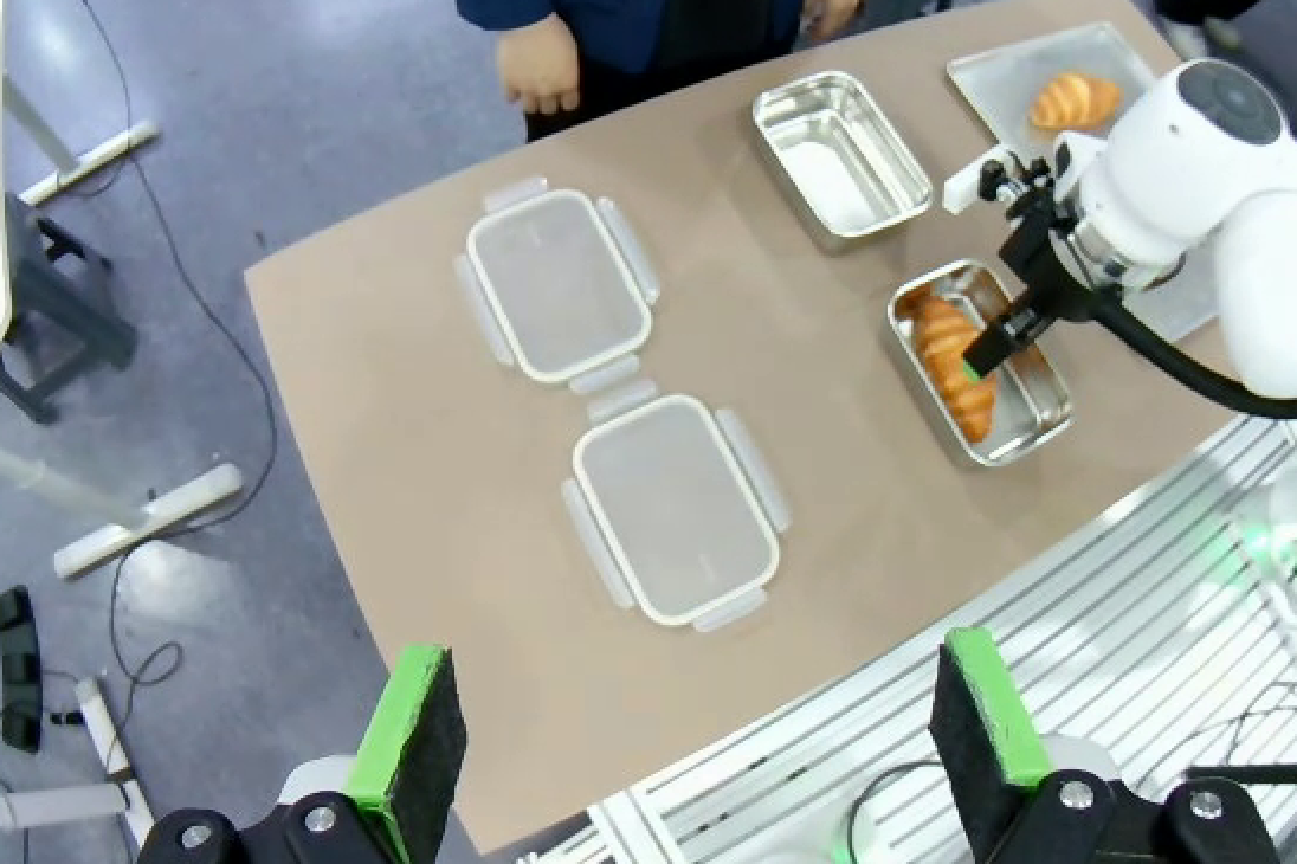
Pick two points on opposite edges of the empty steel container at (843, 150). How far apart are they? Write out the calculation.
True span ≈ 18.2 cm
Opposite edges: (793, 81), (888, 228)
Span in the image = sqrt((888 - 793)^2 + (228 - 81)^2) = 175 px
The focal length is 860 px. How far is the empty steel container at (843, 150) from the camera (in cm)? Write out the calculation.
Distance = focal length * true span / span in the image = 860 * 18.2 / 175 = 89.4 cm
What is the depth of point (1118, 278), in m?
0.540
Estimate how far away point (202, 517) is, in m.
1.559
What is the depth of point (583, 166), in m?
0.839
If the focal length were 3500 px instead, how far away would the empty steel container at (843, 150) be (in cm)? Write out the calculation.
Distance = focal length * true span / span in the image = 3500 * 18.2 / 175 = 364.0 cm
